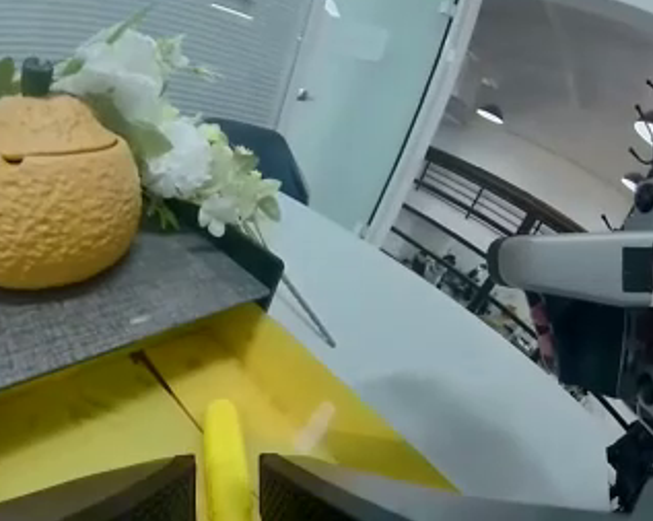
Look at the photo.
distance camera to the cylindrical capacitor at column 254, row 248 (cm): Not in view
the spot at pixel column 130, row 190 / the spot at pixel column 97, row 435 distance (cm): 11.5
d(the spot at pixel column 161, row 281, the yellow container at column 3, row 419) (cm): 10.4
